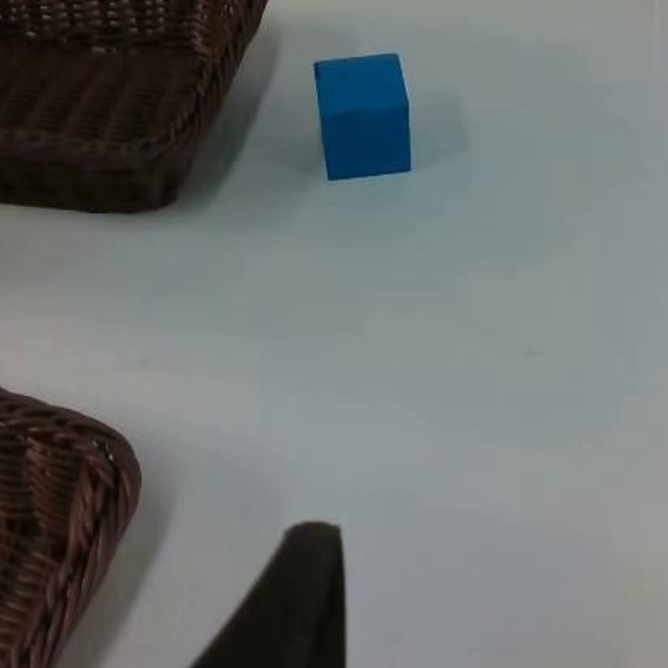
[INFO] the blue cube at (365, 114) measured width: 2.0 inches.
